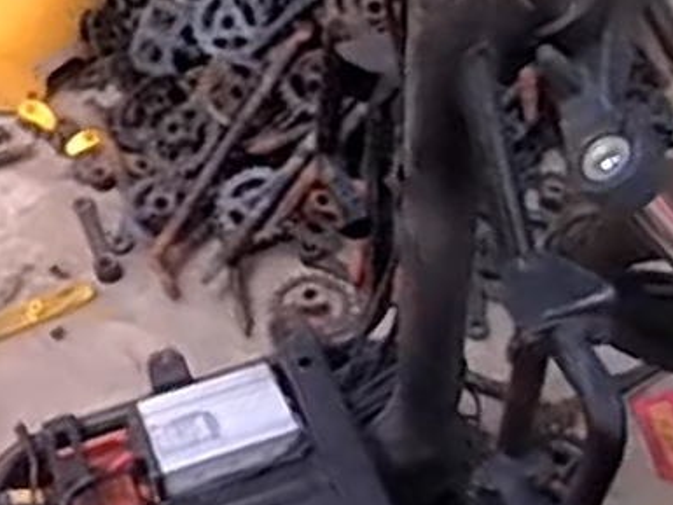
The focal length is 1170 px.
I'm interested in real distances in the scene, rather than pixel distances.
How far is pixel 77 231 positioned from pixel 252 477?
23.68 inches

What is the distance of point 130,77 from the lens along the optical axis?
1.451m

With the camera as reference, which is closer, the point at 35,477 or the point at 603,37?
the point at 603,37

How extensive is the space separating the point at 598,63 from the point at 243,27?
86.3 cm

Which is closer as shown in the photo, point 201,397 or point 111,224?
point 201,397

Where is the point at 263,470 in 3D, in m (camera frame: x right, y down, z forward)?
(-0.051, 0.153, 0.809)

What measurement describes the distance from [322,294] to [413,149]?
658 millimetres

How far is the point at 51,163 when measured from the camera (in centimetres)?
139.5

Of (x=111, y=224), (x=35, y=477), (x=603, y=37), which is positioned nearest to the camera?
(x=603, y=37)

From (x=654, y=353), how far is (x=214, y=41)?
663 millimetres

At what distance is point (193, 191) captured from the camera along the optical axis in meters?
1.301

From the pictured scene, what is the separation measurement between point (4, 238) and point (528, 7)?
3.045 ft

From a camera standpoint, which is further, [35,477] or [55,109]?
[55,109]

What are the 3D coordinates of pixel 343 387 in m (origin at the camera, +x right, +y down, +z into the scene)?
(0.005, 0.096, 0.829)

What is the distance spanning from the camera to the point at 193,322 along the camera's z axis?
1233 millimetres

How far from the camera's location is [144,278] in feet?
4.187

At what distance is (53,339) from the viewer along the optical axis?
123.3 centimetres

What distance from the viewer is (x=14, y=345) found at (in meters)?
1.226

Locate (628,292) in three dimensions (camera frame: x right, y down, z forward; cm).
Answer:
(23.6, 3.3, 94.1)

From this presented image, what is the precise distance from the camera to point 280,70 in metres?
1.334

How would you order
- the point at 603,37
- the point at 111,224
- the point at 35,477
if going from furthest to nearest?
1. the point at 111,224
2. the point at 35,477
3. the point at 603,37

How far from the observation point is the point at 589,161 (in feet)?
1.847

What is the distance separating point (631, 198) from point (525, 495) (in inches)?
7.27
